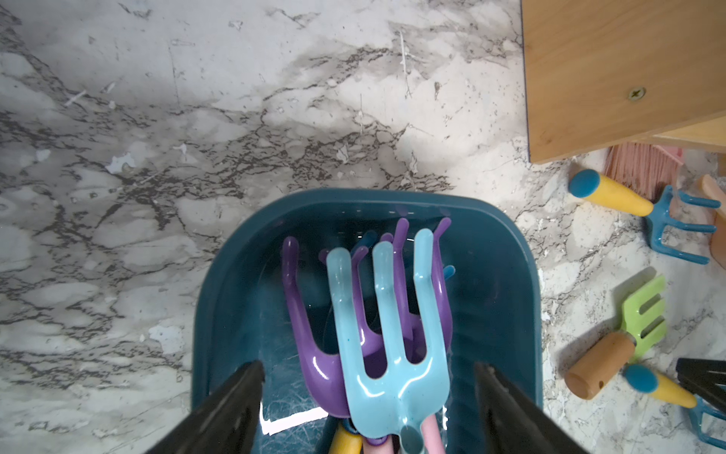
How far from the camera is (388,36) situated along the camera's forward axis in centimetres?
18.8

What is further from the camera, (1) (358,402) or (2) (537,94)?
(2) (537,94)

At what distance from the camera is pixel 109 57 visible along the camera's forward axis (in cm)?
13.4

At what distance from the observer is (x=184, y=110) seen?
14.4 centimetres

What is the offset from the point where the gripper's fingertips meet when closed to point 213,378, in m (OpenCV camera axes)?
(-0.060, 0.004, 0.004)

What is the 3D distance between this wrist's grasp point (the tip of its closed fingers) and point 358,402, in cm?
2.6

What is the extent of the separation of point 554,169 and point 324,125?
0.220 m

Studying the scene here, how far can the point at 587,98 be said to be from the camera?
190 millimetres

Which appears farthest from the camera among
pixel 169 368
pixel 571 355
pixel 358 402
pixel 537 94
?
pixel 571 355

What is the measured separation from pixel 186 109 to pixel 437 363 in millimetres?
186

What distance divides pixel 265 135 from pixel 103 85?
0.263 feet

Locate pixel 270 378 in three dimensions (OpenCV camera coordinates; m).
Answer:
(-0.057, 0.082, 0.152)

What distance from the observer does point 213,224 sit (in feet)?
0.483

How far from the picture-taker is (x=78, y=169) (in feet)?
0.421

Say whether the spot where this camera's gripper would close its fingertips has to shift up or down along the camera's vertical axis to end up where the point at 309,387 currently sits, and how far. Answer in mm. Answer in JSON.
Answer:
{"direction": "down", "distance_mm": 17}

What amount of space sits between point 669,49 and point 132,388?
35.5 centimetres

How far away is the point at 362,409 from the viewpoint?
0.112 meters

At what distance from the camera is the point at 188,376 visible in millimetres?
141

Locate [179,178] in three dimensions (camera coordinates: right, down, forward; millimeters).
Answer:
(-105, -28, 143)

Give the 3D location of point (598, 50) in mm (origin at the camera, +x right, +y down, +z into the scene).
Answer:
(166, -122, 182)

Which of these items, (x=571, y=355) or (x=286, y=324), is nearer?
(x=286, y=324)

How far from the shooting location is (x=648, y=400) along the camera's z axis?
28.3 centimetres

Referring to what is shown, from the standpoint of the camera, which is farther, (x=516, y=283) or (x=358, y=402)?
(x=516, y=283)

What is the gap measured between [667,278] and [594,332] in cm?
14.4

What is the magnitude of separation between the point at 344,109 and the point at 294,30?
0.055 meters

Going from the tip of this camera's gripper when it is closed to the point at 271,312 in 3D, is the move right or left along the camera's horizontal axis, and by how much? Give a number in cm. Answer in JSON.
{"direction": "left", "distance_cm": 5.7}

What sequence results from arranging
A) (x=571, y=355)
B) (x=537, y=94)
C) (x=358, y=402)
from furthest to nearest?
(x=571, y=355) > (x=537, y=94) > (x=358, y=402)
